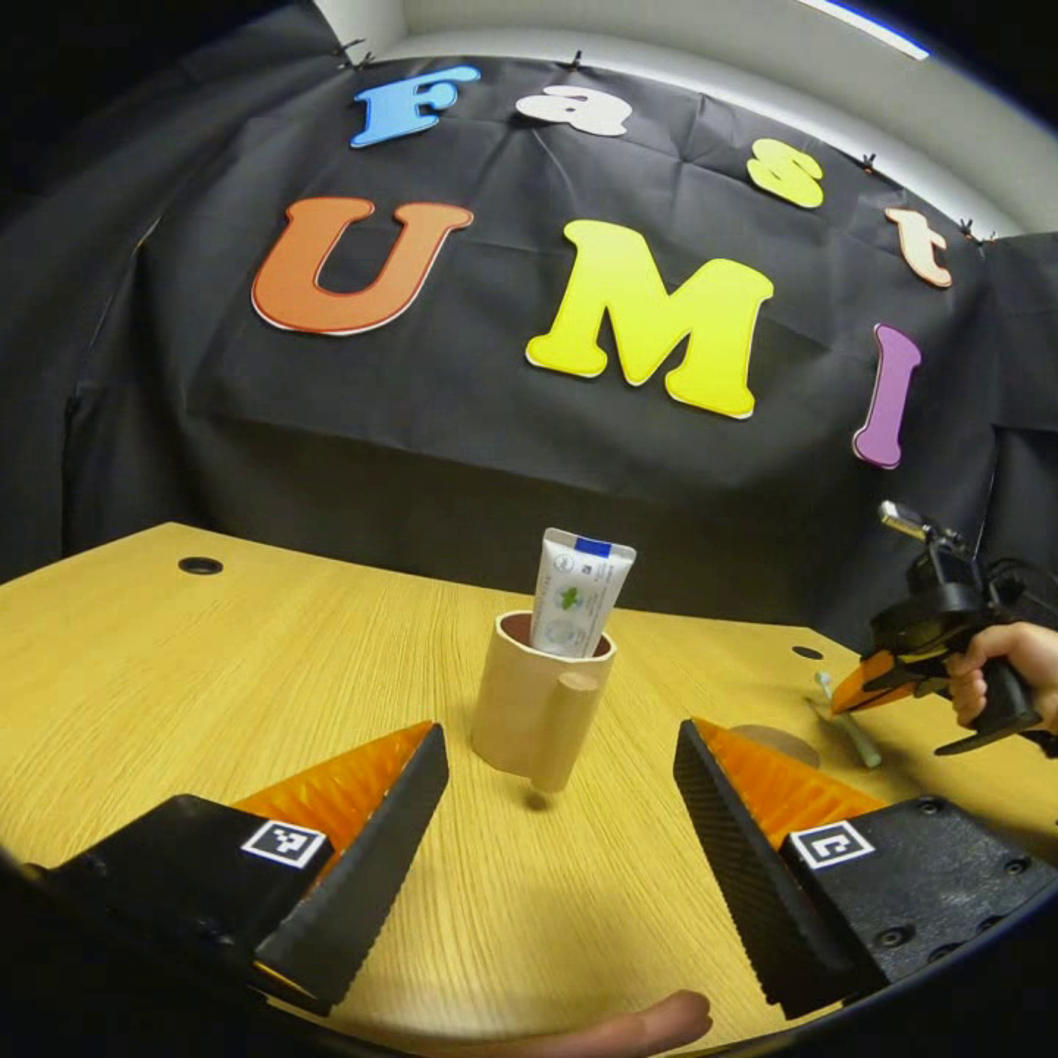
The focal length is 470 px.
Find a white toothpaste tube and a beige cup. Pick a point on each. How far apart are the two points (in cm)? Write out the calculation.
White toothpaste tube: pixel (585, 563), depth ≈ 23.7 cm
Beige cup: pixel (540, 688), depth ≈ 24.4 cm
Offset in the image plane ≈ 8.2 cm
Depth offset = 24.4 − 23.7 = 0.7 cm
Distance = √(offset in the image plane² + depth offset²) = √(8.2² + 0.7²) = 8.2 cm
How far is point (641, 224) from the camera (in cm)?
57.3
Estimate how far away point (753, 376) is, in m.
0.641
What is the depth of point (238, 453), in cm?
50.3
